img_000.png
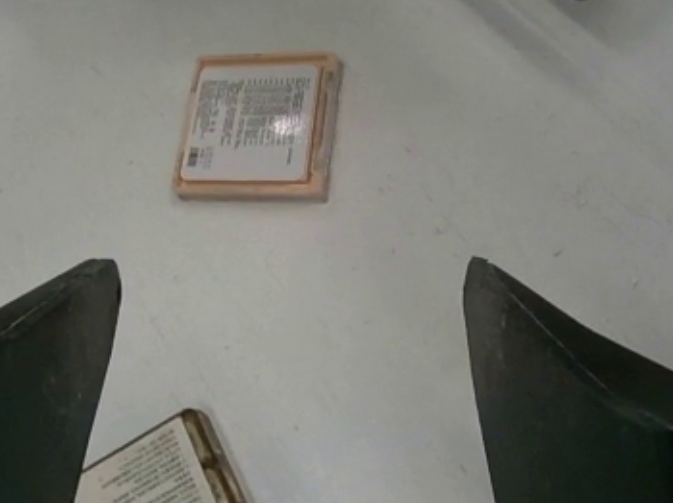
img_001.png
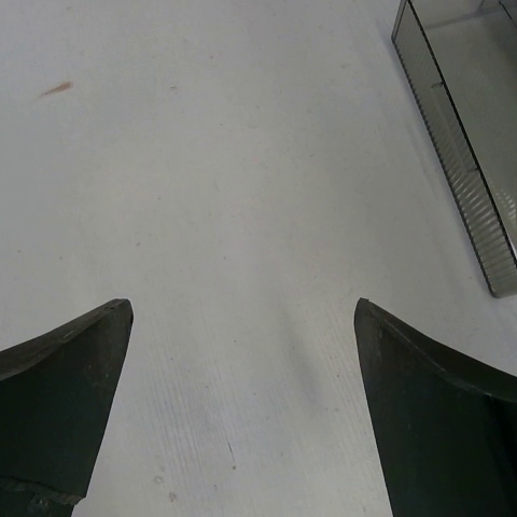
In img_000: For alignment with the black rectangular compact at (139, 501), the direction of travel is left.
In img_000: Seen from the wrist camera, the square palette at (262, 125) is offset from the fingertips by 22 mm to the left.
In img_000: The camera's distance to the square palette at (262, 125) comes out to 340 mm.
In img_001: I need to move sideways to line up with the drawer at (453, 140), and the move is 145 mm to the right.
